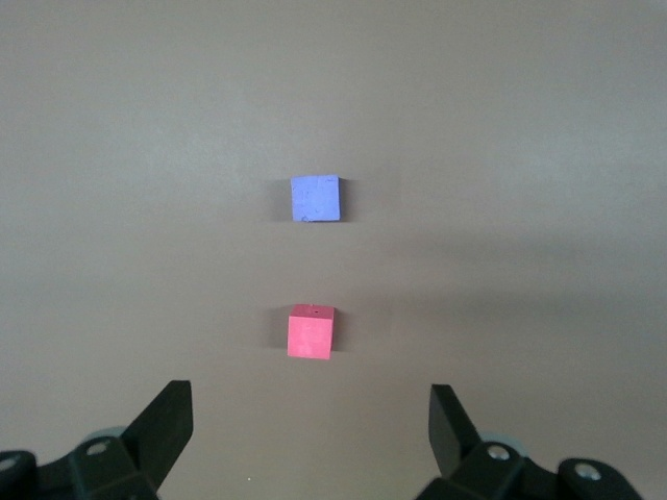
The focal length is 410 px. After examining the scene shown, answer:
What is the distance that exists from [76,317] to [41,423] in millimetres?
196

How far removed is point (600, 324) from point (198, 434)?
64.8 centimetres

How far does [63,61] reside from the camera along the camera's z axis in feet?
1.868

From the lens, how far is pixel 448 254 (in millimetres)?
591

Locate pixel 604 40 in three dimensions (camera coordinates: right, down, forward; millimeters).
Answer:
(362, -290, 541)

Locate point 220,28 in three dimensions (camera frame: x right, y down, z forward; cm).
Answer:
(-16.1, -31.3, 55.6)

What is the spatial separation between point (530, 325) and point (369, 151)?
0.353m

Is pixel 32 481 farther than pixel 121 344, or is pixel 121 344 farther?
pixel 121 344

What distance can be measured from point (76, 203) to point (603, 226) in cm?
77.5

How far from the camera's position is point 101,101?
0.576 metres

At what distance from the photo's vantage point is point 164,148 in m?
0.583

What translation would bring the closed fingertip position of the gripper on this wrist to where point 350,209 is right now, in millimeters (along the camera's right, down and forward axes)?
(30, -127, 423)

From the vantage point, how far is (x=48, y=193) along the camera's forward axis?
598mm

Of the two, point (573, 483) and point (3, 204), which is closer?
point (573, 483)

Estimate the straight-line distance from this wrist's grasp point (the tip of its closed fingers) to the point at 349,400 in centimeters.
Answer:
49.5

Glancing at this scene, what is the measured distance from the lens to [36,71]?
1.877 feet

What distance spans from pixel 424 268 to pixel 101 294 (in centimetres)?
49.5

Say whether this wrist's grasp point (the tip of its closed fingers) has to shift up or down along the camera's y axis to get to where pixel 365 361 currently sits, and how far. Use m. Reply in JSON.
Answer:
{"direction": "down", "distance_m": 0.103}

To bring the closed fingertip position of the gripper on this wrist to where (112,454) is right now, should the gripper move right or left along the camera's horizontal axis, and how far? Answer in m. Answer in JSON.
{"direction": "left", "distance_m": 0.048}

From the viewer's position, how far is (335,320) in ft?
2.008

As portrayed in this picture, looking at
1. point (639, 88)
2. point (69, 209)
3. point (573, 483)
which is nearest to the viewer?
point (573, 483)

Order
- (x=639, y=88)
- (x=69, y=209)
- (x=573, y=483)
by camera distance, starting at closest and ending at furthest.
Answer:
(x=573, y=483) → (x=639, y=88) → (x=69, y=209)

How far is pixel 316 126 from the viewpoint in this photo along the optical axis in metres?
0.571

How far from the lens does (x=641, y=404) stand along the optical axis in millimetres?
614

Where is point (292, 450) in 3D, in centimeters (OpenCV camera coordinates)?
(-7.2, 31.6, 64.7)

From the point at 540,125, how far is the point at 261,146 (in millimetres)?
394

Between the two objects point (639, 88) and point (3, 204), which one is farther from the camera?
point (3, 204)
